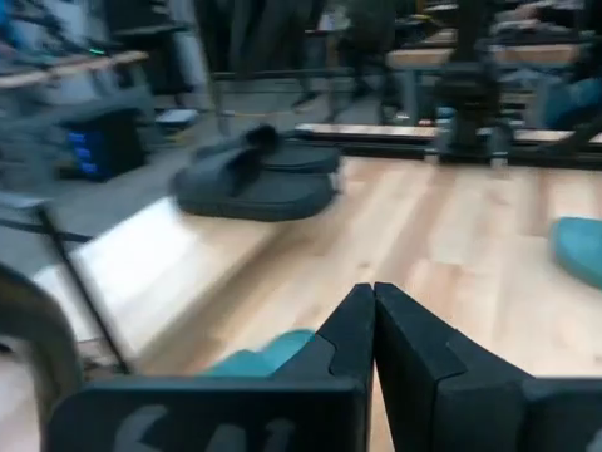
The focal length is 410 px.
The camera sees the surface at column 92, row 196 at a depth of 331.7 cm.
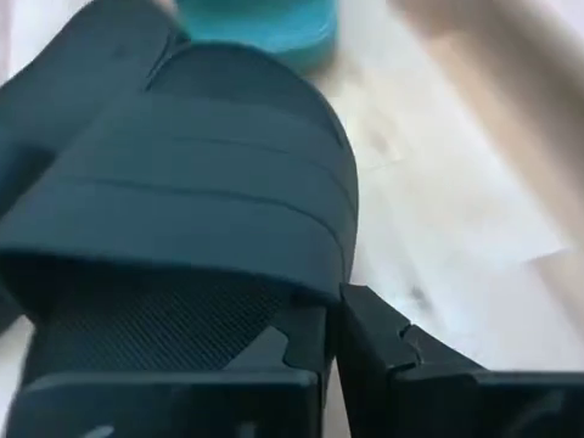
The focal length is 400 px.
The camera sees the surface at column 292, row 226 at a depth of 10.7 cm.
